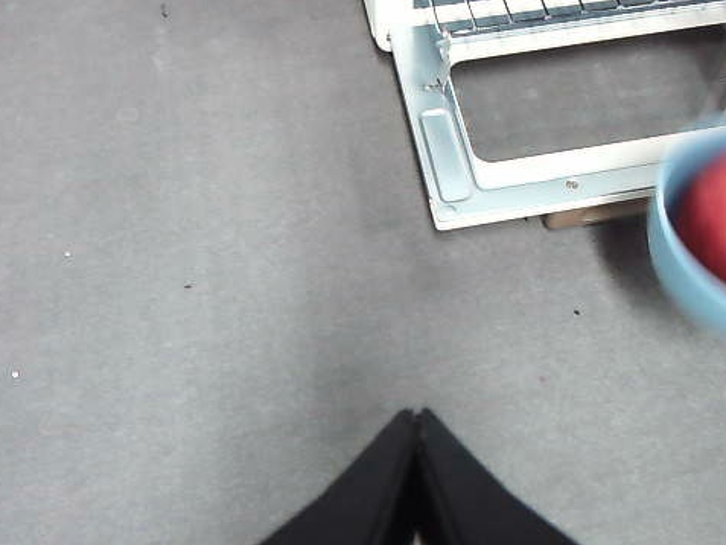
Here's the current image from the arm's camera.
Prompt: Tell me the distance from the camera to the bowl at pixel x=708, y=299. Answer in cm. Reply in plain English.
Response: From where the picture was taken, the bowl at pixel x=708, y=299 is about 31.7 centimetres away.

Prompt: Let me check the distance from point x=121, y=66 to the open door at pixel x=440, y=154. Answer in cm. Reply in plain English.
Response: distance from point x=121, y=66 to the open door at pixel x=440, y=154 is roughly 25.7 centimetres

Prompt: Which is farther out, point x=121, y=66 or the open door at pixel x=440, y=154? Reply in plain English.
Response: Comparing how far point x=121, y=66 and the open door at pixel x=440, y=154 are from the camera, the farther is point x=121, y=66.

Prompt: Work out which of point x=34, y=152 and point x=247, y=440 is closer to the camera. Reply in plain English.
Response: Measured from the camera, the closer of point x=34, y=152 and point x=247, y=440 is point x=247, y=440.

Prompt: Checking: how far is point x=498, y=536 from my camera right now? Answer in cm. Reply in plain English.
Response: From where the picture was taken, point x=498, y=536 is about 8.2 centimetres away.

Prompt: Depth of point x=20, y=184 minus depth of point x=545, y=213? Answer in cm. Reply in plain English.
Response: Relative to the camera, point x=20, y=184 is deeper than point x=545, y=213 by 7.6 centimetres.

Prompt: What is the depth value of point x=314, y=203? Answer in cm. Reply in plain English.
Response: Point x=314, y=203 lies at roughly 45.6 centimetres from the camera.

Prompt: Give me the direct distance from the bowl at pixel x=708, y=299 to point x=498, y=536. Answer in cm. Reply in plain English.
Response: Measured point to point, the bowl at pixel x=708, y=299 and point x=498, y=536 are 27.8 centimetres apart.

